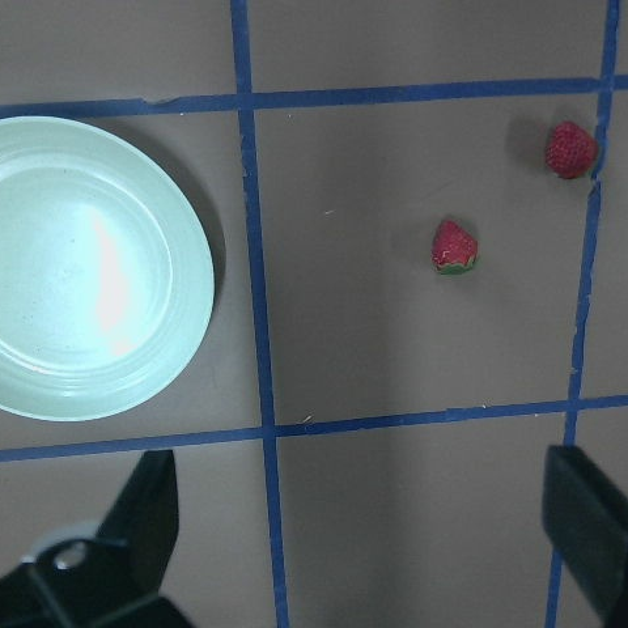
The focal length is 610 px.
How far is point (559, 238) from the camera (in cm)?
43.8
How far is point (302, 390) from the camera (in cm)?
45.7
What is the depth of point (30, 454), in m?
0.453
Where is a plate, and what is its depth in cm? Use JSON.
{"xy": [50, 261], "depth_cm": 40.5}
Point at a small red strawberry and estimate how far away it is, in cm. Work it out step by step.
Pixel: (571, 149)
Edge pixels: (551, 135), (589, 167)
Apparent size = √((589 − 551)² + (167 − 135)²) = 50 px
Actual size ≈ 3.2 cm
Distance from the camera = focal length × actual size ÷ apparent size = 610 × 3.2 ÷ 50 = 39.0 cm
